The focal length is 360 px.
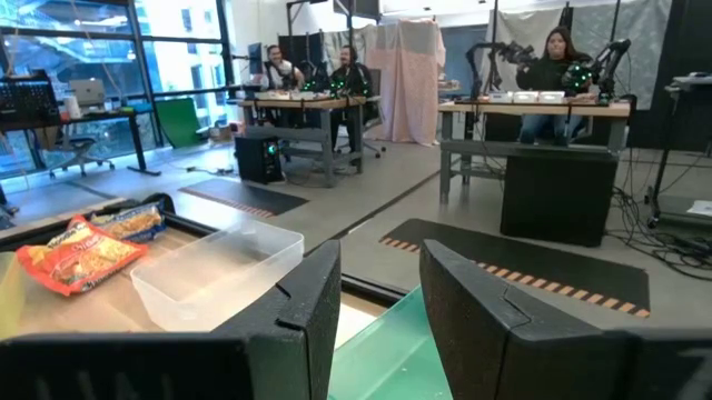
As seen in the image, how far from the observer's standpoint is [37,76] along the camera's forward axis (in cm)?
292.8

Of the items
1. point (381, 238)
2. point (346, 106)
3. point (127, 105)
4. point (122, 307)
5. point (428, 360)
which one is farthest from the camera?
point (127, 105)

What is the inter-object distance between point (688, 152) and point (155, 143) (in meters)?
5.847

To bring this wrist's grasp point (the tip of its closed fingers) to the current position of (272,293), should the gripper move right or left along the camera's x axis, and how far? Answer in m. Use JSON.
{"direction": "left", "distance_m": 0.027}

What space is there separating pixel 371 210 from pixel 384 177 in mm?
964

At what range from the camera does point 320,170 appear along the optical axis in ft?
14.699

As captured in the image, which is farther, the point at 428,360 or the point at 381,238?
the point at 381,238

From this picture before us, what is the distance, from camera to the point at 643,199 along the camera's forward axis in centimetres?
305.2

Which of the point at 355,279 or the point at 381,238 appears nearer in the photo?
the point at 355,279

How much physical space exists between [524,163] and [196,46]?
4182 mm

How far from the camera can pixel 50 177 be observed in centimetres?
367.0

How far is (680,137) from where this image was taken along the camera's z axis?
3395 mm

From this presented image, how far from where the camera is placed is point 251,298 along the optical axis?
1.426ft

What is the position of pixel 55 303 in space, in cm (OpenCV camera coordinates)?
(-39.4, 13.6, 47.2)

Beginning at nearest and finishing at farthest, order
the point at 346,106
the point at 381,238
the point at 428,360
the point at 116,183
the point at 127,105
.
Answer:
the point at 428,360
the point at 381,238
the point at 346,106
the point at 116,183
the point at 127,105

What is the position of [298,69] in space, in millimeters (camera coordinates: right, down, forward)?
(-571, -1341, 3701)

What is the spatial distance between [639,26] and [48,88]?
17.903ft

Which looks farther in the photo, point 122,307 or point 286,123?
point 286,123

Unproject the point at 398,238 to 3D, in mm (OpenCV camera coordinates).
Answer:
(325, 278, 2666)

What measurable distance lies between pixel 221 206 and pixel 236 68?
2330mm

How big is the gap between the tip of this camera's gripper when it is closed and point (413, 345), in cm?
29.7

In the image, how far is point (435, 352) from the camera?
370 mm

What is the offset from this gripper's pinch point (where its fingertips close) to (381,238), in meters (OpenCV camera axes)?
(0.185, 0.262, 2.573)

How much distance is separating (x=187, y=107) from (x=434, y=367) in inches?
193.19

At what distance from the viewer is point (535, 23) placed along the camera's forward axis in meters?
3.966

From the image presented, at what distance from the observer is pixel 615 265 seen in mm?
2115

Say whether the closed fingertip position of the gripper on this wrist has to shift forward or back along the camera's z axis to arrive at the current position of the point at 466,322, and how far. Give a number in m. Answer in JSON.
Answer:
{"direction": "back", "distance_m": 0.033}
